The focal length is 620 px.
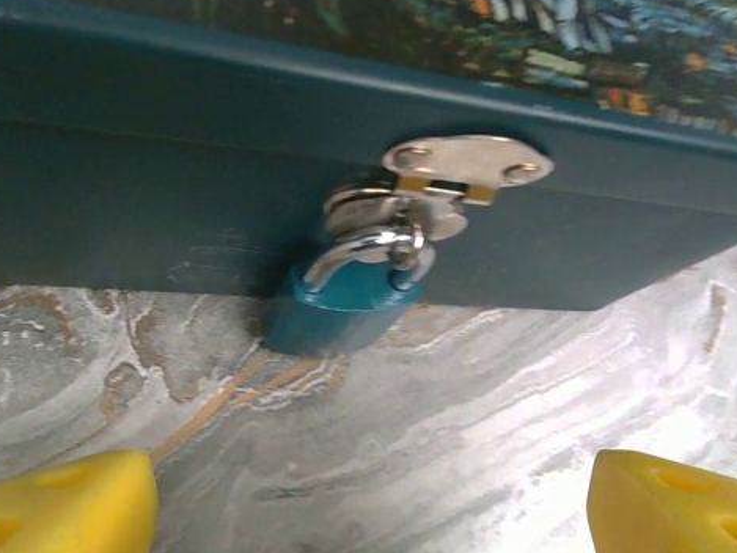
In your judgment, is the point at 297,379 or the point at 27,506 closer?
the point at 27,506

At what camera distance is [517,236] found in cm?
11.1

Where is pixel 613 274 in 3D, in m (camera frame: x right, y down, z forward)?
(0.054, -0.001, 0.135)

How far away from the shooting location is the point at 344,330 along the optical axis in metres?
0.116

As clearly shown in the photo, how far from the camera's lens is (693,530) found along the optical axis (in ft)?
0.220

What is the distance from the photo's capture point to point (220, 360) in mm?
122

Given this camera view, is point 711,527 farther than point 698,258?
No

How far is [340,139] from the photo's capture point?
7.1cm

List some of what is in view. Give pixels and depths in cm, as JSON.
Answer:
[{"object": "small blue padlock", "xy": [343, 303], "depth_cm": 10.7}, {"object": "painted box", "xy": [88, 143], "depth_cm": 7.3}, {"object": "silver hasp", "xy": [465, 165], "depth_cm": 7.8}]

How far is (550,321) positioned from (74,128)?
12.1cm

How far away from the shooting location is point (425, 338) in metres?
0.141

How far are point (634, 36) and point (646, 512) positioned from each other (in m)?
0.063

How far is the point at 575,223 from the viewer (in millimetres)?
108

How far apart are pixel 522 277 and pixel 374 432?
0.147ft

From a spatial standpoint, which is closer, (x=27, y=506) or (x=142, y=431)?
(x=27, y=506)

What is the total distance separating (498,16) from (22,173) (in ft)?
0.208

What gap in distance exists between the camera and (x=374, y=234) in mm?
94

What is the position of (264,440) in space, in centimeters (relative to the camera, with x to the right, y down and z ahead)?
(-2.0, 3.1, 11.9)
